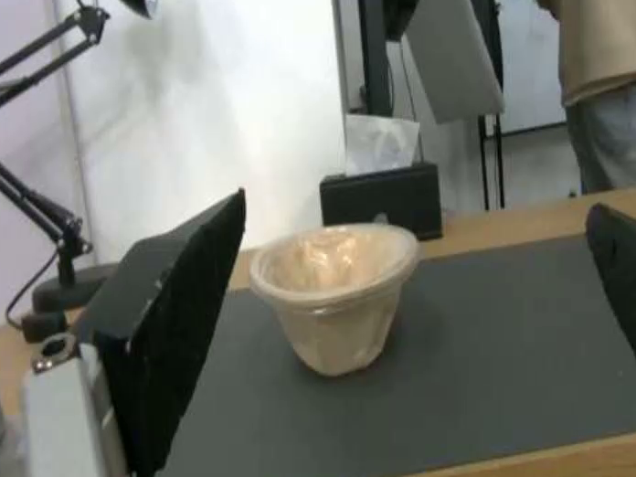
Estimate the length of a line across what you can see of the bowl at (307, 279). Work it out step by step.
True size: about 13.8 cm
Opposite edges: (254, 258), (395, 315)
Size in the image = sqrt((395 - 254)^2 + (315 - 258)^2) = 152 px
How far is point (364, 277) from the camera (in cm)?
46.2
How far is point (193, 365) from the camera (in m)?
0.11
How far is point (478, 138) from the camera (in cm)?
302.4
